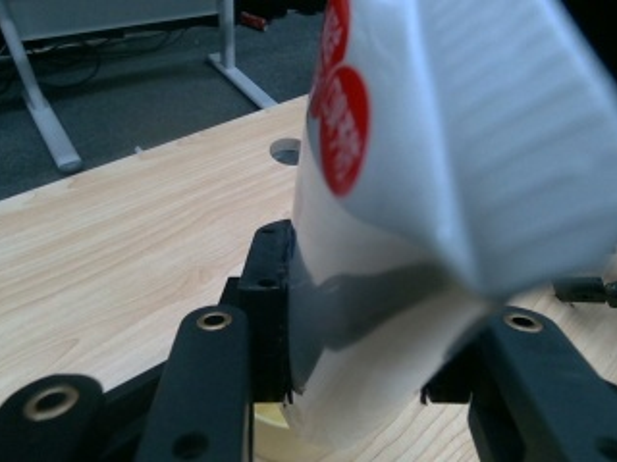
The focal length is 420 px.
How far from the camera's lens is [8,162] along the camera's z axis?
1238 millimetres

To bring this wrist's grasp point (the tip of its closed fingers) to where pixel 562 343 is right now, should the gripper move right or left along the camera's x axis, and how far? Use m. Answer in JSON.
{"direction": "right", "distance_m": 0.034}

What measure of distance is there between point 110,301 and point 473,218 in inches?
13.14

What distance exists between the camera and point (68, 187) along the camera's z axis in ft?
1.305

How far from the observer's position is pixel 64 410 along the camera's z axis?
0.056 meters

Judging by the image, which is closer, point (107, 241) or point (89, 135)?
point (107, 241)

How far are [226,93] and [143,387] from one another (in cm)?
167.4

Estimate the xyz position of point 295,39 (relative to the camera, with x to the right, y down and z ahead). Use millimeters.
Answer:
(-61, -921, 2005)

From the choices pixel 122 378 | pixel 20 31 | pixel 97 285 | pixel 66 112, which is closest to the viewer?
pixel 122 378

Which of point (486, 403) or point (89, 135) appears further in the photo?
point (89, 135)

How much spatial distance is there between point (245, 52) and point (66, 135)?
0.881 m

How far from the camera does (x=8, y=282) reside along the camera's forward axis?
0.325 meters

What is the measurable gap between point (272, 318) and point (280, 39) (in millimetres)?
2120

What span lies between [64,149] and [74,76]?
474 mm

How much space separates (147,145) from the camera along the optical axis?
135.7 centimetres

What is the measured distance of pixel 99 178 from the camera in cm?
41.1

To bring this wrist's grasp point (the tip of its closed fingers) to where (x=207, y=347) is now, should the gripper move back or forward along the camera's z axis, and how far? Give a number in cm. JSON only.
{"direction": "back", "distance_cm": 4.7}

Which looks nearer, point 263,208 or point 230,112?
point 263,208

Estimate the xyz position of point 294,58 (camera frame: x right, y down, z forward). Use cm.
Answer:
(-6.5, -77.5, 187.7)

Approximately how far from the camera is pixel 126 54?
170.7cm

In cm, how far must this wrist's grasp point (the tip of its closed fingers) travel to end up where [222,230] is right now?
29.0

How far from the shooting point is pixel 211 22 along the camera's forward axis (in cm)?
181.6

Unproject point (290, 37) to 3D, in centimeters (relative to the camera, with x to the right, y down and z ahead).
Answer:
(-8.8, -93.1, 200.7)

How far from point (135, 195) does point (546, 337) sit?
39.5cm

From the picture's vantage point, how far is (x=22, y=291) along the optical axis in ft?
1.054

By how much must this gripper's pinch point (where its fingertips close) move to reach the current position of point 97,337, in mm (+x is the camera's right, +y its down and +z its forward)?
(-164, 72, 193)

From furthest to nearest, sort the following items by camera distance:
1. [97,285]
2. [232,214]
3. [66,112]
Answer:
[66,112] → [232,214] → [97,285]
